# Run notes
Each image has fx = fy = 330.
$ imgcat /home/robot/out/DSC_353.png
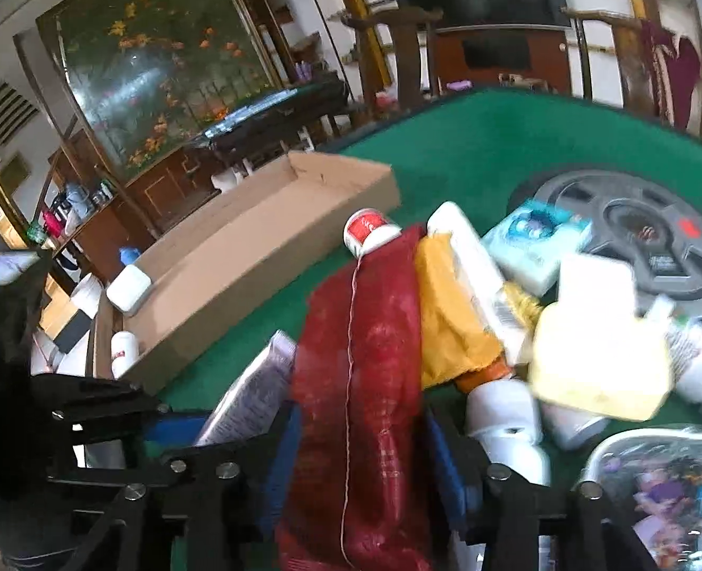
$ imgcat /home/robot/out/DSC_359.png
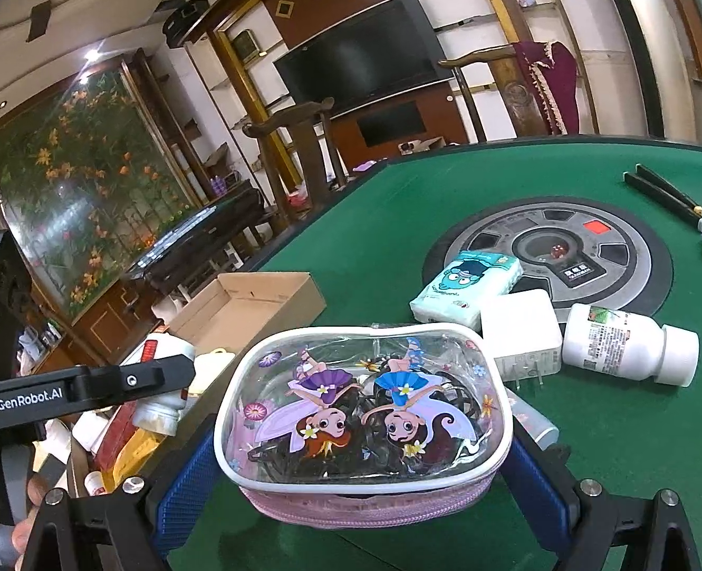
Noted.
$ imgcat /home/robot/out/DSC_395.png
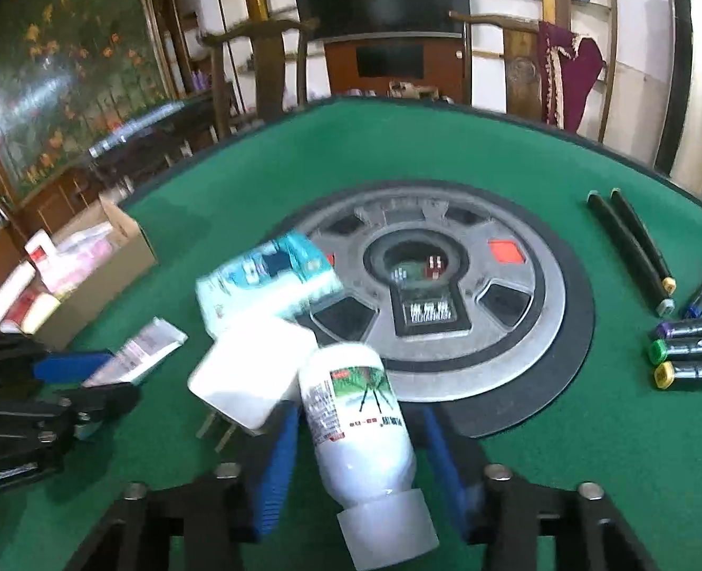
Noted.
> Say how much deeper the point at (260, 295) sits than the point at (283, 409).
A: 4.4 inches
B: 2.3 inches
B
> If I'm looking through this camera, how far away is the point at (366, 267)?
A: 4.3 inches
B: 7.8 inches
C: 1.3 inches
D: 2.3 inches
B
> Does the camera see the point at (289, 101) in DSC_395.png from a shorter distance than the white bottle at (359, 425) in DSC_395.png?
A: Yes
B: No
B
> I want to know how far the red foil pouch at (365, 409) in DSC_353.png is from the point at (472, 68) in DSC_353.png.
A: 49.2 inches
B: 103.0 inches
B
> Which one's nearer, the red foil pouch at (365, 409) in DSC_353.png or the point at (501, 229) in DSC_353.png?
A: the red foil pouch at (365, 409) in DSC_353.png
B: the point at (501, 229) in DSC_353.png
A
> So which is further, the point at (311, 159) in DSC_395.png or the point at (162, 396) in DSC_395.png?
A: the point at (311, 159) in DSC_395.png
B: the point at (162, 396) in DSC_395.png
A
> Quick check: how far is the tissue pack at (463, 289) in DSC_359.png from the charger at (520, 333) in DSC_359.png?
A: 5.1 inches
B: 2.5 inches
B
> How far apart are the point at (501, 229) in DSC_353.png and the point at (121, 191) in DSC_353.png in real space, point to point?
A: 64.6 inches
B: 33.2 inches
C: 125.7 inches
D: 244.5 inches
A
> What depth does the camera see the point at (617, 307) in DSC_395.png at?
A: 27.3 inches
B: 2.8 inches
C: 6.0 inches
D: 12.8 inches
C
